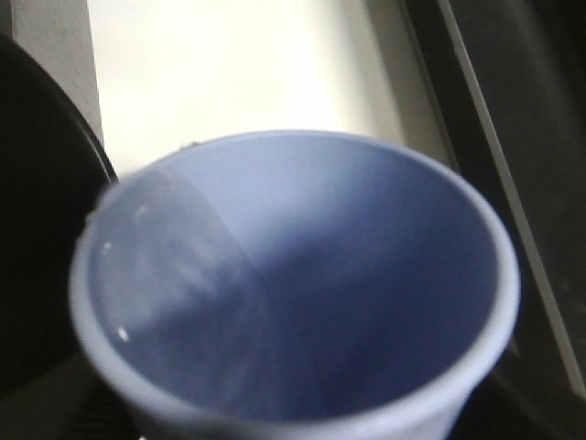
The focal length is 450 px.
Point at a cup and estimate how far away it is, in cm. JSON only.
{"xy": [276, 284], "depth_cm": 13.3}
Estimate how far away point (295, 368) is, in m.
0.140
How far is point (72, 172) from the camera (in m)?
0.222
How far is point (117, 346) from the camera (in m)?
0.075
